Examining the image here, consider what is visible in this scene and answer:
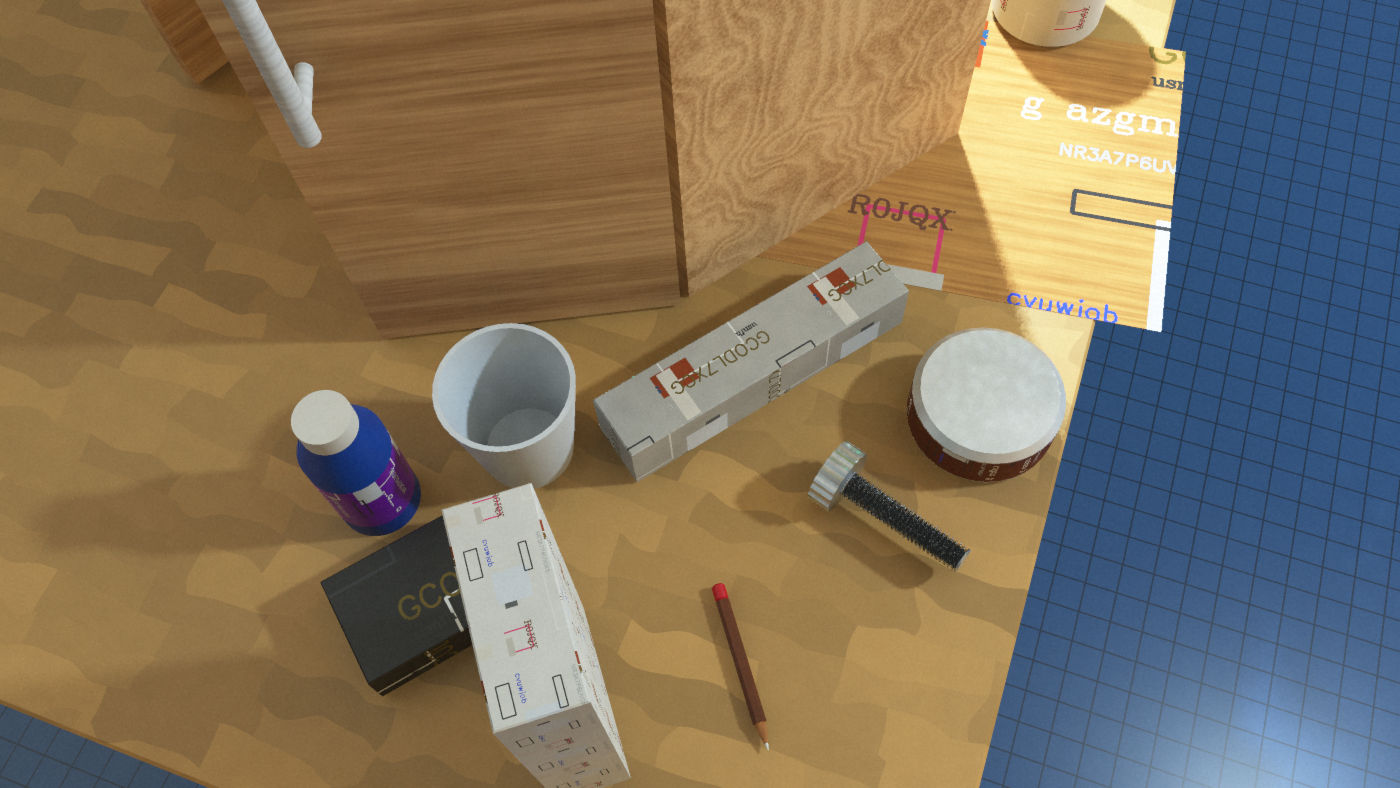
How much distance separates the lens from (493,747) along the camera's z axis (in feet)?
2.058

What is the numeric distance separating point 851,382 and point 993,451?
0.327ft

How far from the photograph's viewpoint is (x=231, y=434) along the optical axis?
0.714 meters

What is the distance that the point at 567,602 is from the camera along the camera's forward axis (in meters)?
0.504

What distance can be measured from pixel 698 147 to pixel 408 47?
0.538 feet

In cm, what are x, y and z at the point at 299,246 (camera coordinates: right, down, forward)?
(-25.6, -9.4, 77.2)

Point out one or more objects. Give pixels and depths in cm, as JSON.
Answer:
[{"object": "pencil", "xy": [741, 661], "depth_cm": 63.6}, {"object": "bolt", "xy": [879, 504], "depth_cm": 65.3}]

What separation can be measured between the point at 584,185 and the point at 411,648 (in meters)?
0.255

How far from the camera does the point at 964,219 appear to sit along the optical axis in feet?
2.505

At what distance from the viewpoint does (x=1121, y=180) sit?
2.535 feet

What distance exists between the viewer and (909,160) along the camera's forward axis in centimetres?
78.2

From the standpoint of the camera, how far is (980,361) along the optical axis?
2.228 feet

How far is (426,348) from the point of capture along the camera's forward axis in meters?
0.735

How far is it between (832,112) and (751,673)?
0.312 meters

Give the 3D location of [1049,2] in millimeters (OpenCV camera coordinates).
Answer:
(227, -254, 782)

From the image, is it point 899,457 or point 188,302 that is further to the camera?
point 188,302

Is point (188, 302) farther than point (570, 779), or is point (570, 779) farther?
point (188, 302)

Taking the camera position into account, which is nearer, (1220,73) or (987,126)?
(987,126)
